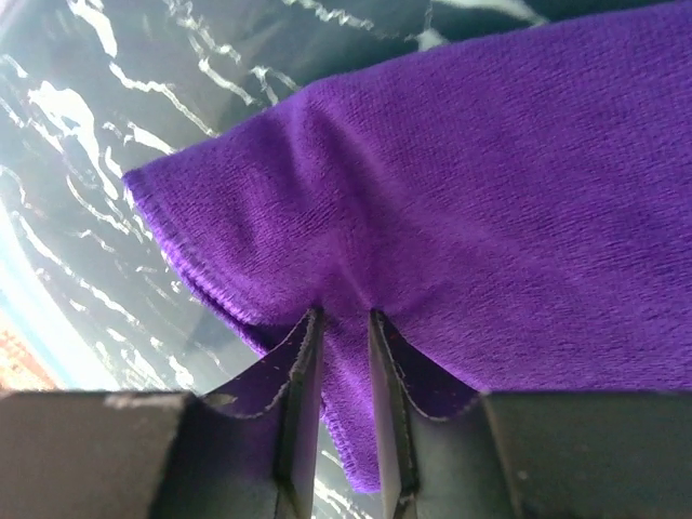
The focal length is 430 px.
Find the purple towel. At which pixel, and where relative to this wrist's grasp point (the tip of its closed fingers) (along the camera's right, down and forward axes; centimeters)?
(487, 216), offset (3.6, -3.1, -4.2)

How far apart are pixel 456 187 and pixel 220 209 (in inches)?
2.63

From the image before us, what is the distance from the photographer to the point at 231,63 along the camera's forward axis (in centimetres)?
13.0

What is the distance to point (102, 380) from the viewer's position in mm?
363

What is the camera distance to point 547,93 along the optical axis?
89mm

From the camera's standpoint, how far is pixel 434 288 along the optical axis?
0.414 feet

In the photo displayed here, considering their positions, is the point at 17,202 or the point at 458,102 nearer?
the point at 458,102

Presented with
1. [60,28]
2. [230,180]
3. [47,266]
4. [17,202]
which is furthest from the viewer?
[47,266]

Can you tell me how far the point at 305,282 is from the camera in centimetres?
13.3

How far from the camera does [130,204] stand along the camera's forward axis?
0.646 feet

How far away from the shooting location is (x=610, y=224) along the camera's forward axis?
9.7 cm

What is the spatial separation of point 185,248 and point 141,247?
0.101 meters

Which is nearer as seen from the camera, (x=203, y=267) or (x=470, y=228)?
(x=470, y=228)

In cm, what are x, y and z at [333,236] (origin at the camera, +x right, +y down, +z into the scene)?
(-0.5, -0.8, 12.4)

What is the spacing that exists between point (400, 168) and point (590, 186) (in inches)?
1.74

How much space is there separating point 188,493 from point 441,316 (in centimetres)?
9.8

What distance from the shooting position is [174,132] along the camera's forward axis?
0.158 m

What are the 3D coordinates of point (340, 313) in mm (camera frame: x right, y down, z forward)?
(-3, 16, 141)
